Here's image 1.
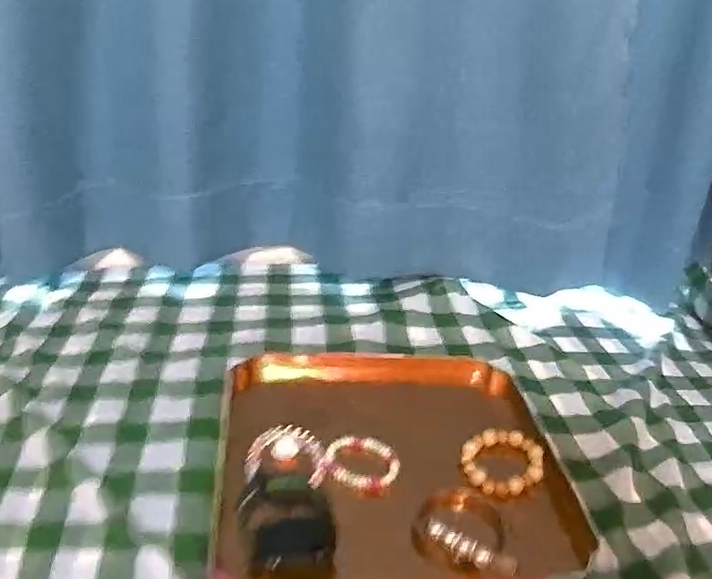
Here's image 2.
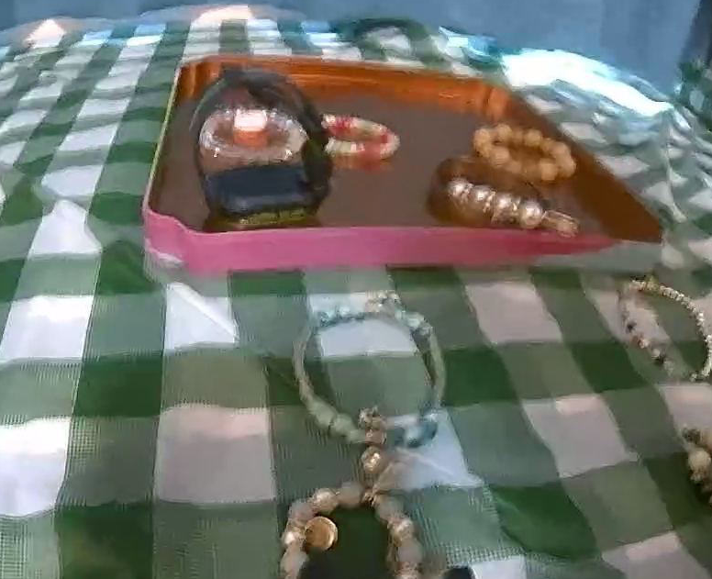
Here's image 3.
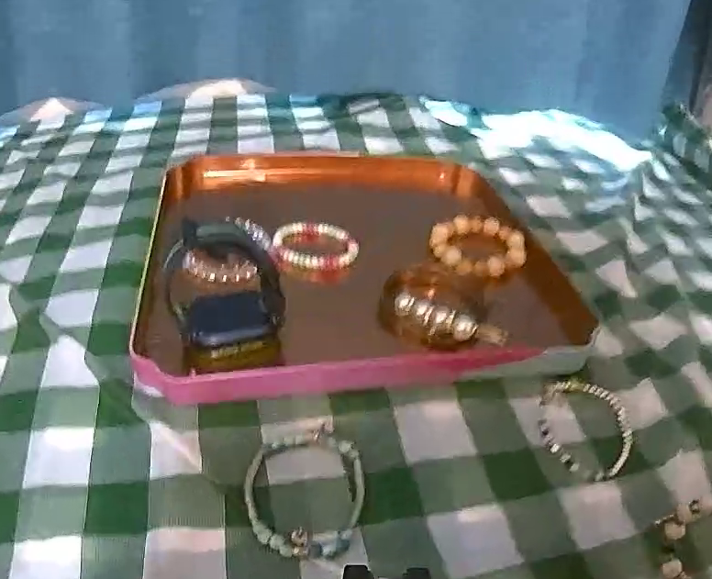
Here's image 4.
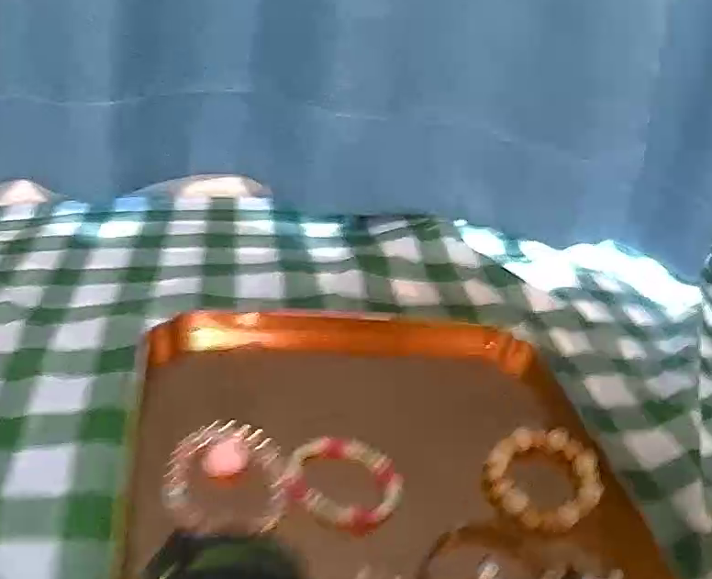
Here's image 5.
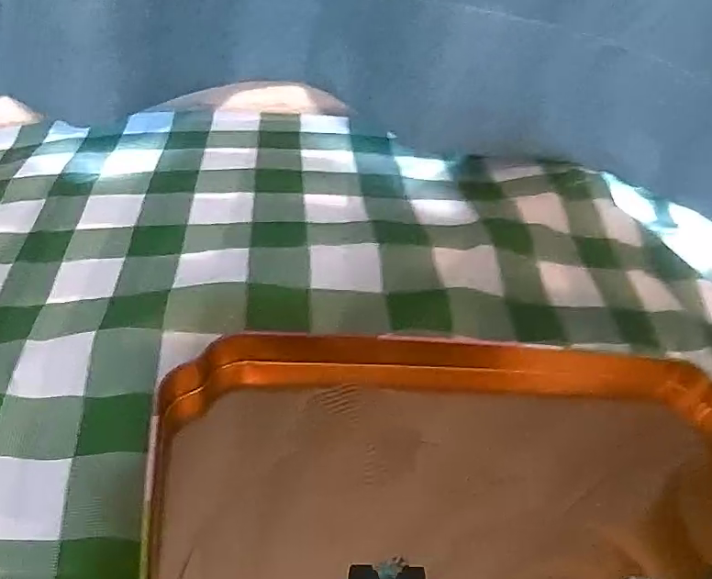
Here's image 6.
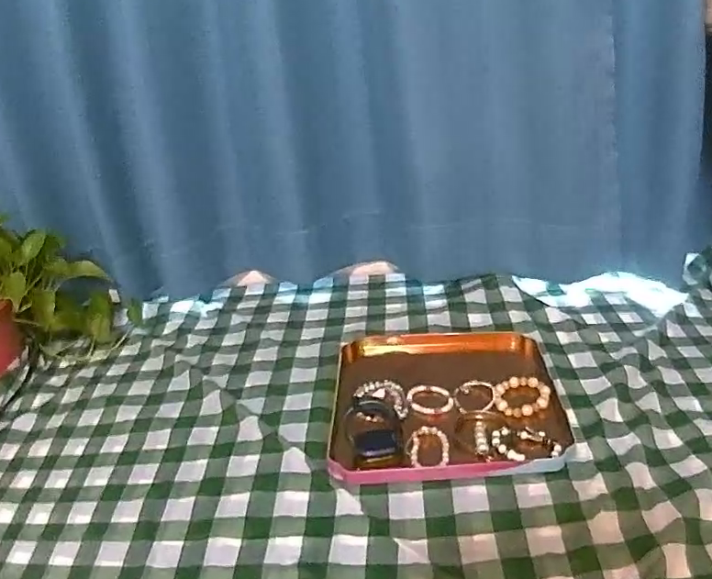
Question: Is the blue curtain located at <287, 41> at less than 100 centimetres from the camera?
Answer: Yes

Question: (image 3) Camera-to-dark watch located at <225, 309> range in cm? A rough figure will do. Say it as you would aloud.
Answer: Twenty-eight centimetres

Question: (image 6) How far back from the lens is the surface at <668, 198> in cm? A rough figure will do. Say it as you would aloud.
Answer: Seventy-six centimetres

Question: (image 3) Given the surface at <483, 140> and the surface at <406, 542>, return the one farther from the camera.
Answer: The surface at <483, 140>

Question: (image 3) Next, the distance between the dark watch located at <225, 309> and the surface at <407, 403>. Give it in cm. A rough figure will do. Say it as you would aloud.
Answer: Ten centimetres

